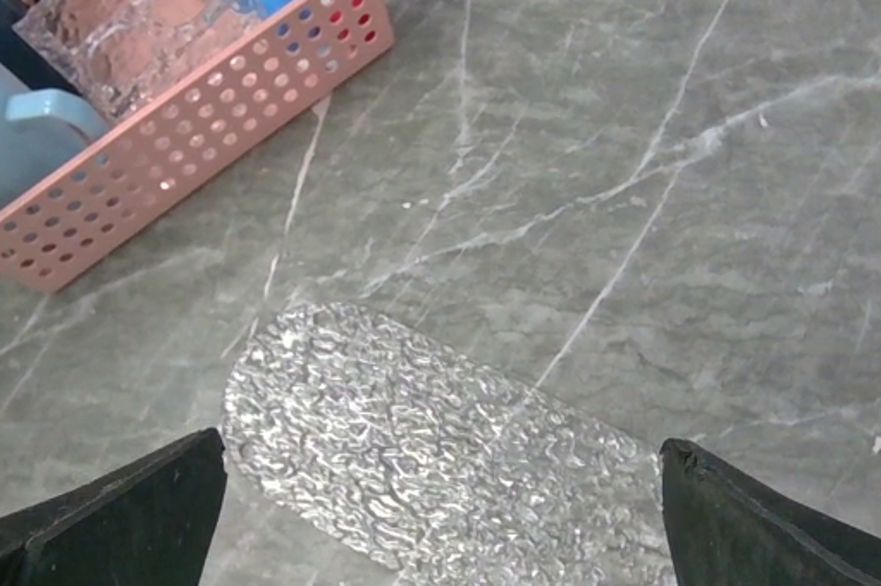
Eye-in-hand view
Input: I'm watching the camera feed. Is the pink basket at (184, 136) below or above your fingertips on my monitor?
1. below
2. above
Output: 2
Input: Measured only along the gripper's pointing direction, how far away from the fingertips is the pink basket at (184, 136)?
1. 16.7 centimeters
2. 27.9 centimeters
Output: 2
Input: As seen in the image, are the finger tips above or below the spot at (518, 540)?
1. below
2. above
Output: 2
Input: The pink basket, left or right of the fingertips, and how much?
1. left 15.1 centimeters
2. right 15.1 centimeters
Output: 1
